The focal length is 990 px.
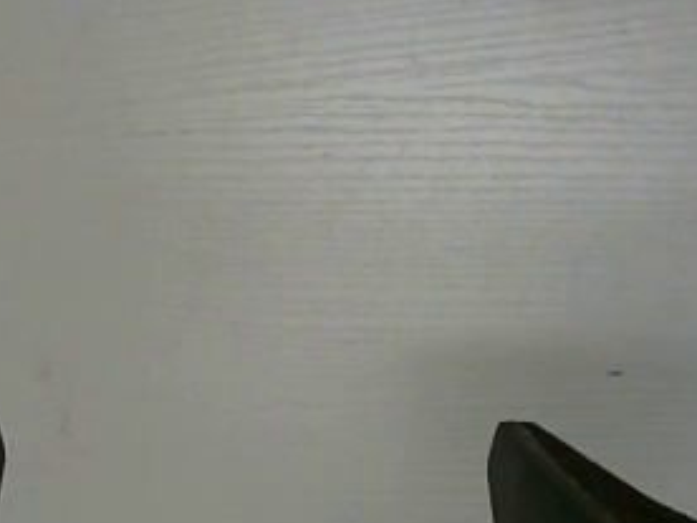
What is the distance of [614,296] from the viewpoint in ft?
1.05

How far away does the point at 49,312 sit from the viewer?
36.5cm

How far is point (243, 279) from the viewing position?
348 millimetres

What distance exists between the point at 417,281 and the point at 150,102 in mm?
118

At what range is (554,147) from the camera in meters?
0.33

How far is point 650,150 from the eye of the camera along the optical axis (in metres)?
0.32

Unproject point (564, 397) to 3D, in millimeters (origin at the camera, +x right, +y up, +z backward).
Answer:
(69, -44, -321)

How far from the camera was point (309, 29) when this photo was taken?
0.35 m

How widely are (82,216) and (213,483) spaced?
4.34 inches

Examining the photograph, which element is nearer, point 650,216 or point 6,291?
point 650,216

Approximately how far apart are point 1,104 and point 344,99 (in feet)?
0.44

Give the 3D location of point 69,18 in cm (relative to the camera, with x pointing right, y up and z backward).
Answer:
(-10.4, 9.0, -37.0)

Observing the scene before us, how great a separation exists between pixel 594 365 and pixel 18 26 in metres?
0.24

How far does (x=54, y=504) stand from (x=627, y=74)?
251 millimetres

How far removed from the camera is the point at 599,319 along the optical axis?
1.050 ft

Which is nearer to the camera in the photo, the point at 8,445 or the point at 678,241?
the point at 678,241

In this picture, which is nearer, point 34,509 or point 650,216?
point 650,216

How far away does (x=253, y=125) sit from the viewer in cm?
35.1

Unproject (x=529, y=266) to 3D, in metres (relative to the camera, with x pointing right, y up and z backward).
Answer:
(0.058, -0.002, -0.326)

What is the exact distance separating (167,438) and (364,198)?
0.11 metres

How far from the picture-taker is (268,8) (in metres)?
0.35
